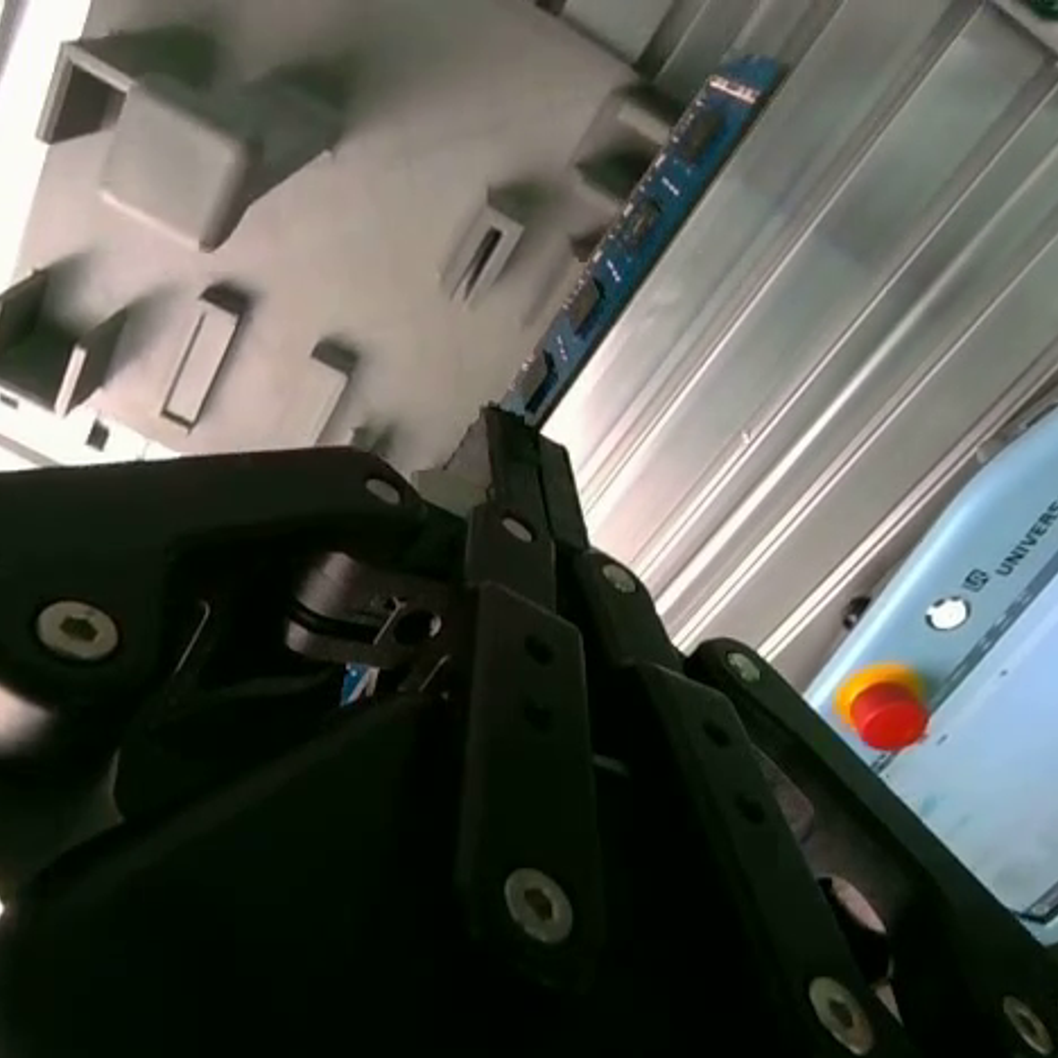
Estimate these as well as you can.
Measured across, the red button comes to 1.1 in.
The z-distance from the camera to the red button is 14.6 in.
